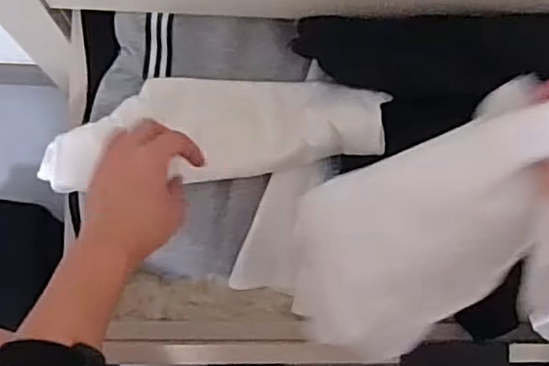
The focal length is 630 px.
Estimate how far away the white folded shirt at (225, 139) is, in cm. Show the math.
Edge pixels: (44, 152), (383, 126)
True size ≈ 31.6 cm
Apparent size = sqrt((383 - 44)^2 + (152 - 126)^2) = 340 px
Depth = focal length * true size / apparent size = 630 * 31.6 / 340 = 58.6 cm
